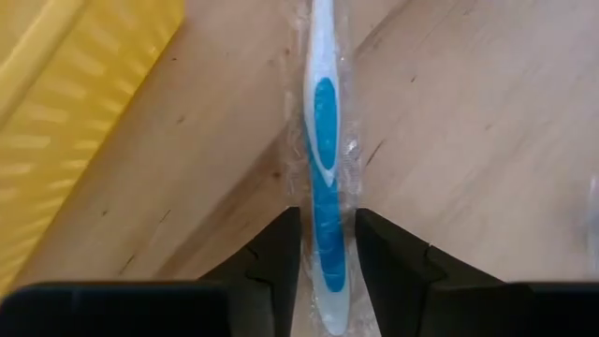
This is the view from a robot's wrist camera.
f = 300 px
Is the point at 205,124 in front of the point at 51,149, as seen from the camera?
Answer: Nope.
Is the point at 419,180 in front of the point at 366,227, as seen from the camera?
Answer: Nope.
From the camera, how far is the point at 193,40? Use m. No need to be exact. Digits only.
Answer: 0.10
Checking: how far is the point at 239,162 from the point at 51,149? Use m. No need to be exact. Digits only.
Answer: 0.05
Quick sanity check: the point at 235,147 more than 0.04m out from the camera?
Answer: Yep.
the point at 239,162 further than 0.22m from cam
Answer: Nope.
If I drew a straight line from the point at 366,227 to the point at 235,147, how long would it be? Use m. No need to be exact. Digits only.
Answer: 0.05
